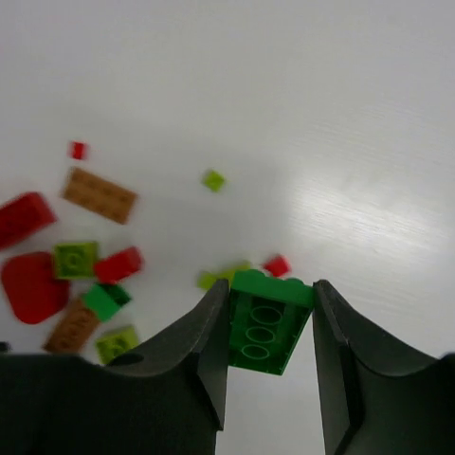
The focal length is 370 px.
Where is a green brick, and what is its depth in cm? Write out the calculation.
Position in the image: (76, 260)
Endpoints: (54, 261), (97, 259)
Size in the image = sqrt((97 - 54)^2 + (261 - 259)^2) = 43 px
True size: about 3.6 cm
Distance = focal length * true size / size in the image = 370 * 3.6 / 43 = 31.0 cm
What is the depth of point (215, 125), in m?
0.344
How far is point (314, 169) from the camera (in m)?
0.349
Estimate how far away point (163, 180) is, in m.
0.348
